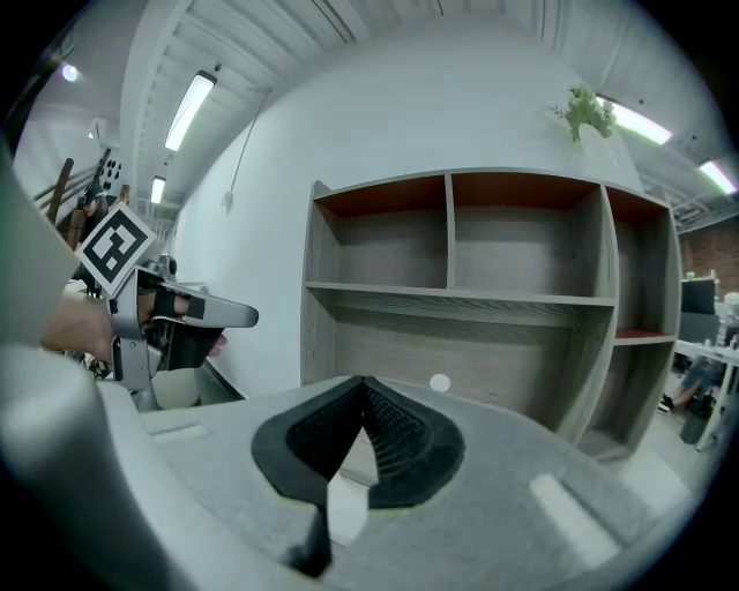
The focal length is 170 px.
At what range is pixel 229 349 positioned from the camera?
88.6 centimetres

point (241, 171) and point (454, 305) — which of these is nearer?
point (454, 305)

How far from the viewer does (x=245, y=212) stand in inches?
31.37

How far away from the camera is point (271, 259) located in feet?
2.21

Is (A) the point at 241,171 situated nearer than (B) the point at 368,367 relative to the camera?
No

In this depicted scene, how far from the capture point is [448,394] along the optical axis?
0.37 m

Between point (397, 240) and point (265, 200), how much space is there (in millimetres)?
714

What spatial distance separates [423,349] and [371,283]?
0.701ft

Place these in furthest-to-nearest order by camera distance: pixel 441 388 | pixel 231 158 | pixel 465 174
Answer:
pixel 231 158, pixel 441 388, pixel 465 174

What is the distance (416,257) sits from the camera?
412 mm

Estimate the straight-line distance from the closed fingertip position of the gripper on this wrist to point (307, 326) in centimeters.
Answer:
32.6

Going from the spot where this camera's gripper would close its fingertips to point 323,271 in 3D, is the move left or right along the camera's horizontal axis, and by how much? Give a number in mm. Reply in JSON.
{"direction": "left", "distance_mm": 109}

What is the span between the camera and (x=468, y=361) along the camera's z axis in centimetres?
35.5

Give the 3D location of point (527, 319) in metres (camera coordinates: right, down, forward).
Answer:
(0.333, 0.053, 0.290)

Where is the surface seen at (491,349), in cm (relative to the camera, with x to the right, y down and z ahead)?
(27.5, 12.3, 33.3)

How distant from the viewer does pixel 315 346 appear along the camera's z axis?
432 mm

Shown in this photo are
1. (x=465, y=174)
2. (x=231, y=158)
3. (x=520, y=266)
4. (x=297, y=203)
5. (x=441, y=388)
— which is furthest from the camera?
(x=231, y=158)

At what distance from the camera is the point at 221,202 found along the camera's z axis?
36.20 inches

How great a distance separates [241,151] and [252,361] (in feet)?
4.79

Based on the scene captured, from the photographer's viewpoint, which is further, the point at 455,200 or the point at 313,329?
the point at 313,329

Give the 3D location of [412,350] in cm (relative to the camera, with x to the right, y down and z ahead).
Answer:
(11.0, 13.9, 41.3)

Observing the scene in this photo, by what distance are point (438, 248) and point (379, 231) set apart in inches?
6.36

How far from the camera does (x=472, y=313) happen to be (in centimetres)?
34.2

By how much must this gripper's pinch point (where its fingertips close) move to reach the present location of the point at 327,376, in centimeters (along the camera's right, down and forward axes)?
(-11.3, 19.1, 37.2)

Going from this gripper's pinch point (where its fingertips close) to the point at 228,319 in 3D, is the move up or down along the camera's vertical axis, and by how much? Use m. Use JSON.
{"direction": "up", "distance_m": 0.027}

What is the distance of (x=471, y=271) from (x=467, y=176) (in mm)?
201

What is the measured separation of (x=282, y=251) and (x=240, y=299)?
0.41m
